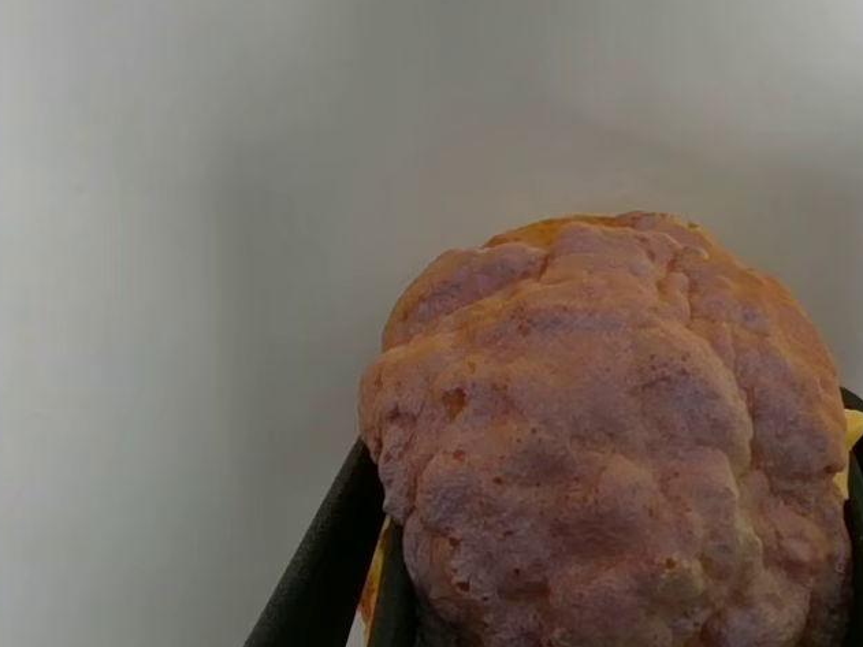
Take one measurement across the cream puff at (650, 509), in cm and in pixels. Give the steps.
True size ≈ 5.5 cm
Opposite edges: (403, 558), (843, 471)
Size in pixels = √((843 − 403)² + (558 − 471)²) = 449 px
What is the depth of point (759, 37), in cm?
13.1
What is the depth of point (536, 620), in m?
0.10
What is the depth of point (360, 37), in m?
0.13
